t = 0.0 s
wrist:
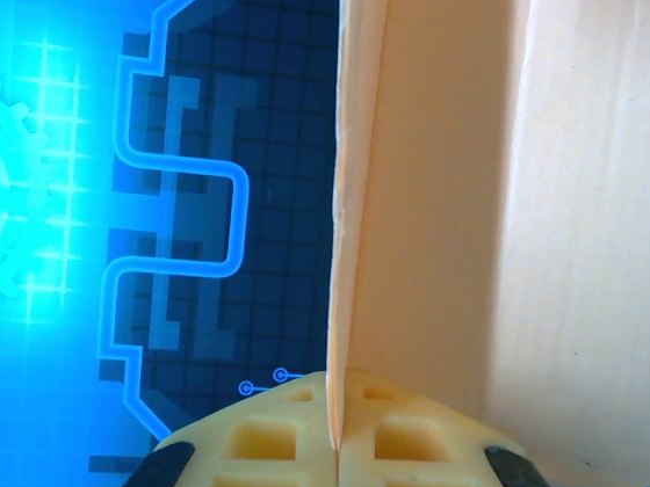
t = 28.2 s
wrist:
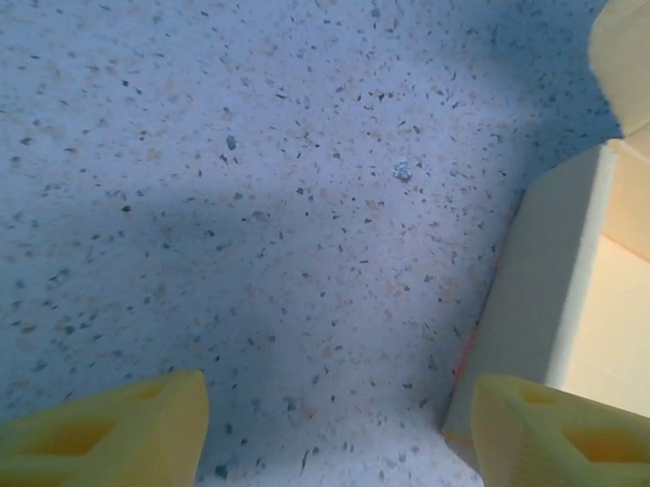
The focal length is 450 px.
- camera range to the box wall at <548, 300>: 13.2 cm
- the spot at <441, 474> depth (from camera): 14.7 cm
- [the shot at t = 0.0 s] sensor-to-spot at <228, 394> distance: 53.7 cm
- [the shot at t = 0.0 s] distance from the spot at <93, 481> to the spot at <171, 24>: 53.0 cm
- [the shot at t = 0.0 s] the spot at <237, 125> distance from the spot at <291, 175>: 8.3 cm
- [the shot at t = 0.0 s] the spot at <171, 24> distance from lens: 49.1 cm
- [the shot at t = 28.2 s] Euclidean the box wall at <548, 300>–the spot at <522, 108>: 9.6 cm
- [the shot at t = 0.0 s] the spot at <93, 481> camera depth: 53.4 cm
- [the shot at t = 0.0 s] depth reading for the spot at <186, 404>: 53.4 cm
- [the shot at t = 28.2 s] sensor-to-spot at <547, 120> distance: 19.0 cm
